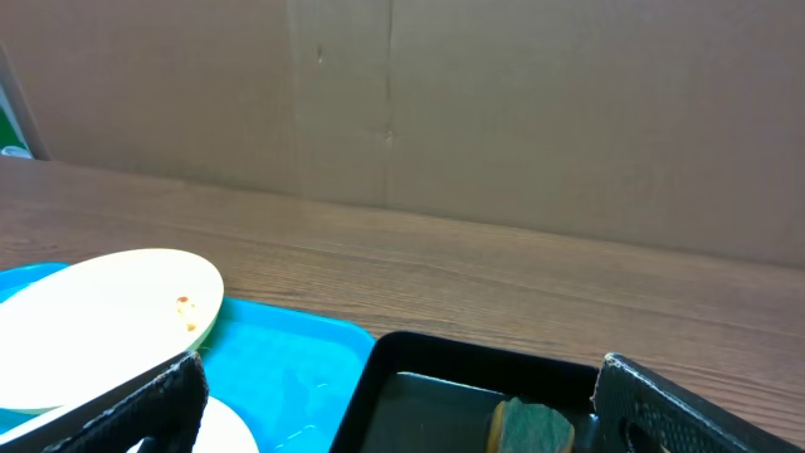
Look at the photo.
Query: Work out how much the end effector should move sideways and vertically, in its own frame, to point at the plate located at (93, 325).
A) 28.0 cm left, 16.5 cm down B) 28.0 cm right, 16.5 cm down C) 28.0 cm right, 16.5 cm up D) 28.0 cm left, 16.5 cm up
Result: A) 28.0 cm left, 16.5 cm down
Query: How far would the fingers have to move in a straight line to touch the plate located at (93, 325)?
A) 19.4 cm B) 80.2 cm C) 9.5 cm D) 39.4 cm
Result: D) 39.4 cm
